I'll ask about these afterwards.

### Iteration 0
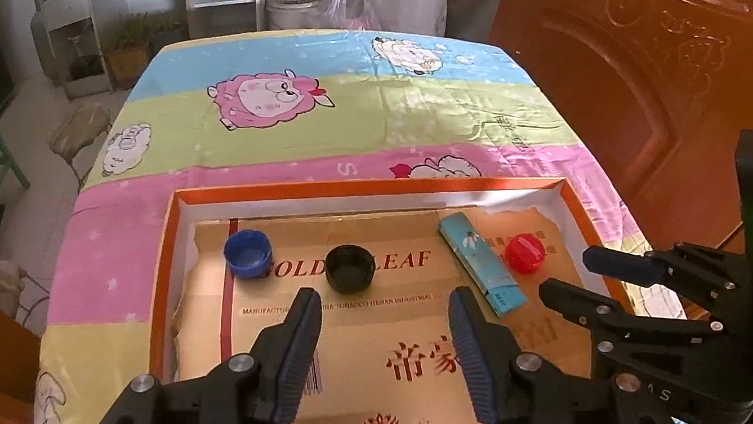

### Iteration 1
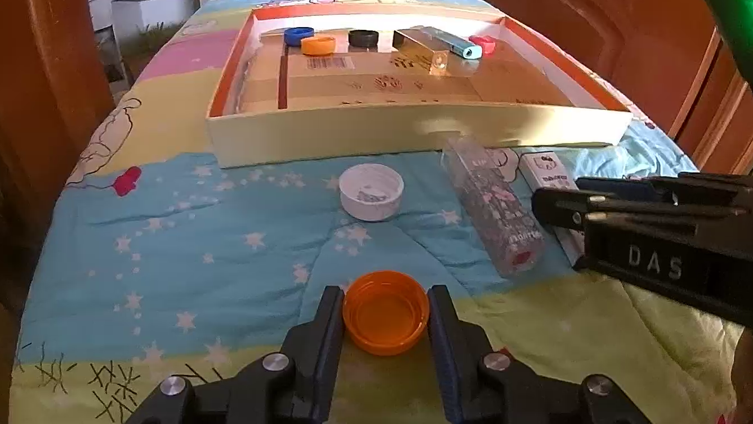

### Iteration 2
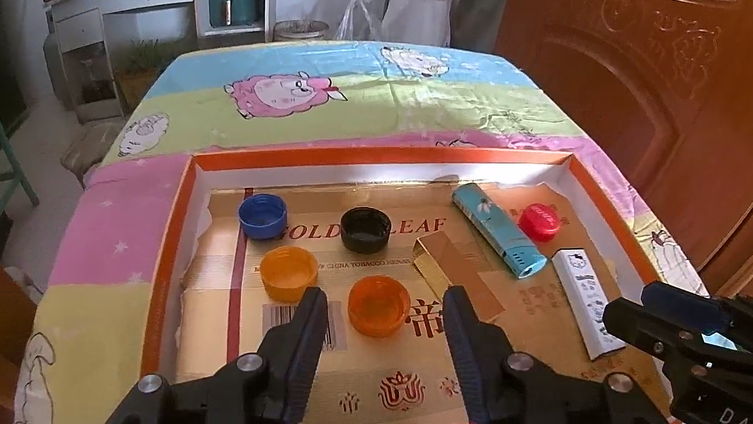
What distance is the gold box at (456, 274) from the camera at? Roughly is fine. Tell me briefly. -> Somewhere near 175 millimeters.
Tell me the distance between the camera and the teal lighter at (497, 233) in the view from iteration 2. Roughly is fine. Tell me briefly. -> Maybe 215 millimeters.
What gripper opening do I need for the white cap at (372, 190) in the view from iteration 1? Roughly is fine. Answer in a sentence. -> I'd put it at 30 millimeters.
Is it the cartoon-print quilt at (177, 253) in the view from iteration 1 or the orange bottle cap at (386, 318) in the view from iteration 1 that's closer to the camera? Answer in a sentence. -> The orange bottle cap is closer.
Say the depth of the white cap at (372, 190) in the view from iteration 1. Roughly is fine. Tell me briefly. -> 164 millimeters from the camera.
